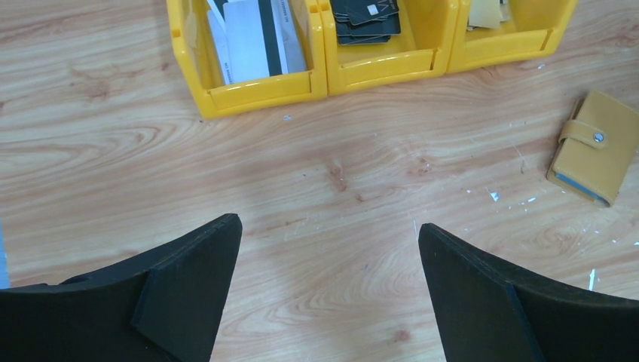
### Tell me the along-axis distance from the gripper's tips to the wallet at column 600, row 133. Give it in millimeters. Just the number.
176

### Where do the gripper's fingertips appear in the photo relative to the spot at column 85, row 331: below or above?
Above

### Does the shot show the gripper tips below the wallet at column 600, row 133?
Yes

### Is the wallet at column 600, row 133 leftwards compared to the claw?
No

